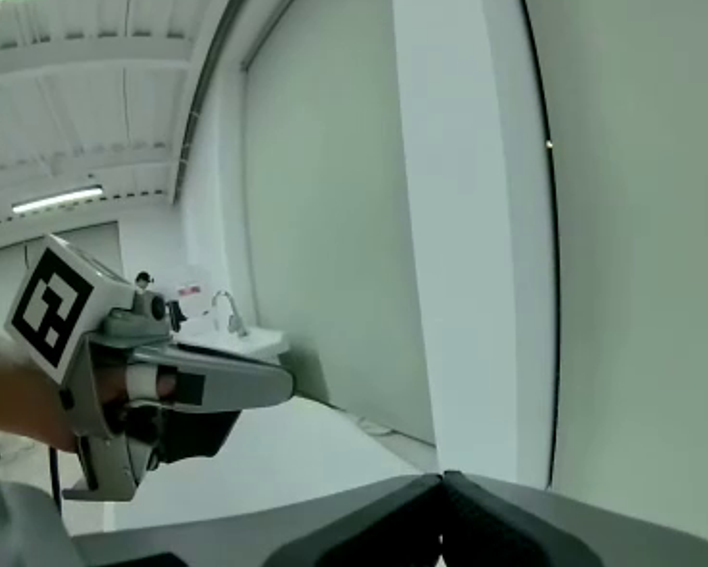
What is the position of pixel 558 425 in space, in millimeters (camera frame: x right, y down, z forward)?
(415, 296, 455)

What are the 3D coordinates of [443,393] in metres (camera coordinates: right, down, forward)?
(0.166, 0.212, 0.517)

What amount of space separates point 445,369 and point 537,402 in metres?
0.188

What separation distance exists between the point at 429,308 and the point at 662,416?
48.0 centimetres

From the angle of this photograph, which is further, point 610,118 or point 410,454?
point 410,454

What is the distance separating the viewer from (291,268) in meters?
1.356

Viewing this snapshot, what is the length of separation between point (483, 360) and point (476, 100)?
1.375 feet

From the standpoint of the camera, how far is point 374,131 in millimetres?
818

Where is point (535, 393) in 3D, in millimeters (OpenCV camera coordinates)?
(316, 193, 421)

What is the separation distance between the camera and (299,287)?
4.311 ft

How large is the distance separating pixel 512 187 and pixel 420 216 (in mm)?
173

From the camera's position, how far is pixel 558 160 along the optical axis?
42.0cm

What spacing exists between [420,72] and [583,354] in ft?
1.984

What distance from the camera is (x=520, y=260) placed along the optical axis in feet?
1.267

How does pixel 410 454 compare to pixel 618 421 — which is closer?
pixel 618 421

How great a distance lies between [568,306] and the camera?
16.93 inches

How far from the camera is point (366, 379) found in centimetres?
101.4

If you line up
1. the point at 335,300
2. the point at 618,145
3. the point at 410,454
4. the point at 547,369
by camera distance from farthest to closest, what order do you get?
the point at 335,300, the point at 410,454, the point at 547,369, the point at 618,145

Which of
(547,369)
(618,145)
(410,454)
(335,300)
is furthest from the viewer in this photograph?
(335,300)

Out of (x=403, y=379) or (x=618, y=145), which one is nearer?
(x=618, y=145)

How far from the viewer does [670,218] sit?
273mm

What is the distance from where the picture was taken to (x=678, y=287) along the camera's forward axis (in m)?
0.267

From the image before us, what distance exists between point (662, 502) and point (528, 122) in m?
0.787
